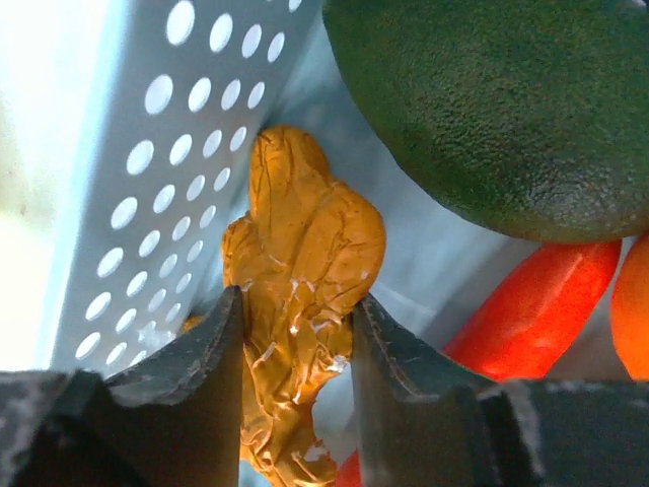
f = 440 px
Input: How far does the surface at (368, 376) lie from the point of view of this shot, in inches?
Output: around 4.0 in
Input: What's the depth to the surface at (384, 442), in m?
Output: around 0.084 m
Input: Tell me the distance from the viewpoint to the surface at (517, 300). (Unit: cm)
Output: around 13.2 cm
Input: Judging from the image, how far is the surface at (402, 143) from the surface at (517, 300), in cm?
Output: around 6.0 cm
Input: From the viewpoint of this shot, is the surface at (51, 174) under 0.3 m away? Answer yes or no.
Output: yes
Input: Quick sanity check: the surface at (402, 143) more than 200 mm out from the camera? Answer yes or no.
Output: no
